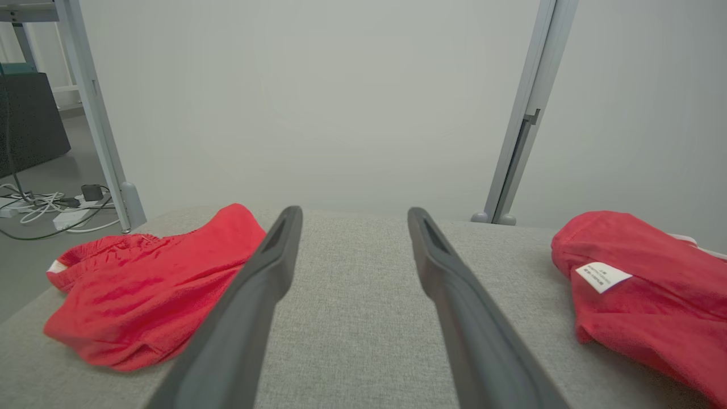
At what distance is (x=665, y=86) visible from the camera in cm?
54.4

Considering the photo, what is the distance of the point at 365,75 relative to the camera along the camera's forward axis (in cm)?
59.3

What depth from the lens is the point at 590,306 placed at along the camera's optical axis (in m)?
0.230

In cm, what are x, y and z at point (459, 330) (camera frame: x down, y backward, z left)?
(3.0, -6.3, -2.2)

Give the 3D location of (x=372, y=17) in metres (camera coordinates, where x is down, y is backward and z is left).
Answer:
(-0.360, -0.545, -0.020)

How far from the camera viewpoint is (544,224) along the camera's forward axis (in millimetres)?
713

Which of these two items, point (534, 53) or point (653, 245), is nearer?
point (653, 245)

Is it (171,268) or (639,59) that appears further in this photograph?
(639,59)

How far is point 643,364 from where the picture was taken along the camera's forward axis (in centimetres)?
20.6

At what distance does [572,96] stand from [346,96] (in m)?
0.482

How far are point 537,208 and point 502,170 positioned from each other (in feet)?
0.470

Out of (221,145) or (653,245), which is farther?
(221,145)

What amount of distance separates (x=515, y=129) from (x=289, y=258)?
2.192ft

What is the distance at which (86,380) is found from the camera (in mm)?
184

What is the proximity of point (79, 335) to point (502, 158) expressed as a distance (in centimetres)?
72.6

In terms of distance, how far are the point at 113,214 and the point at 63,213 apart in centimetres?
18.3

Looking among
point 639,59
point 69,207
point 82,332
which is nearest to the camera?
point 82,332

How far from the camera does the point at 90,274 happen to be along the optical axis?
0.738 ft

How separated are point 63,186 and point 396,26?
5.267ft

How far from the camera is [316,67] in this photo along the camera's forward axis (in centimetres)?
59.3

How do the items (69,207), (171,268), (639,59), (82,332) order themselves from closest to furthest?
(82,332) < (171,268) < (639,59) < (69,207)

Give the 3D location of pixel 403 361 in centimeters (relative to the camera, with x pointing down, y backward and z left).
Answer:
(12.3, -20.8, -3.1)

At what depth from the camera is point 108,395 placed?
0.177m
